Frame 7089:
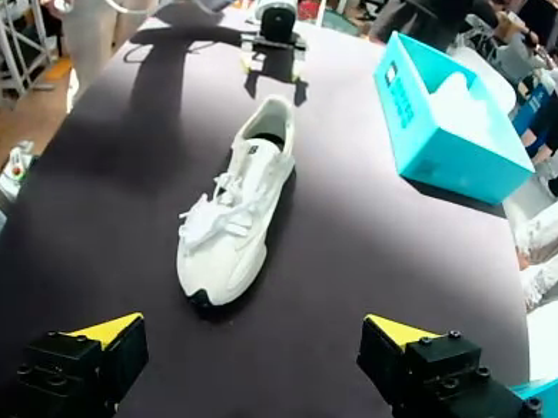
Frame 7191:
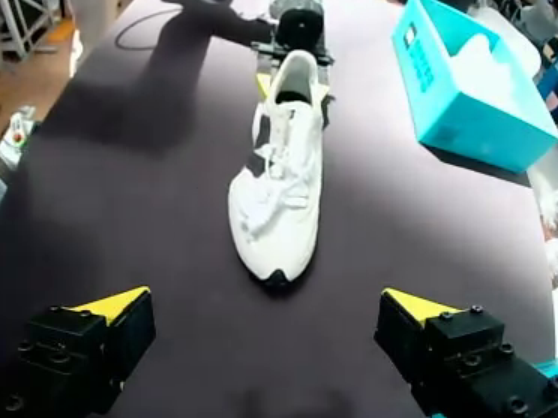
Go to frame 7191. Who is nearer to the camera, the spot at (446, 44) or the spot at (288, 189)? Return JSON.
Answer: {"value": "spot at (288, 189)"}
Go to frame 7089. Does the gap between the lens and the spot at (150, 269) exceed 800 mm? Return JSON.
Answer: {"value": false}
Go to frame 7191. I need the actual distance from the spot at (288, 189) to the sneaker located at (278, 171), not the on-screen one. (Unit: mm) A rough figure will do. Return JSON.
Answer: {"value_mm": 25}
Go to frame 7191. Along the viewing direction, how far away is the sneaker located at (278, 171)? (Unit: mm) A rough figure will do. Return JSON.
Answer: {"value_mm": 352}
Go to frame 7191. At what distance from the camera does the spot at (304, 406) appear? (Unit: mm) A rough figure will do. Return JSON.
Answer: {"value_mm": 314}
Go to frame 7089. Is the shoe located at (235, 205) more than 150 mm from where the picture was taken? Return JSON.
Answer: {"value": true}
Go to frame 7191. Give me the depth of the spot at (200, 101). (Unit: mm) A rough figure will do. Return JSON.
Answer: {"value_mm": 471}
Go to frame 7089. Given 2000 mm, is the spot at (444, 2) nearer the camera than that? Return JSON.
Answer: {"value": true}
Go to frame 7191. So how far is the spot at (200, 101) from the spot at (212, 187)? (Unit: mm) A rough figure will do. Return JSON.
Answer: {"value_mm": 160}
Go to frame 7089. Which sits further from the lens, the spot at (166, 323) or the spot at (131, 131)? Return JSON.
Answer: {"value": "spot at (131, 131)"}
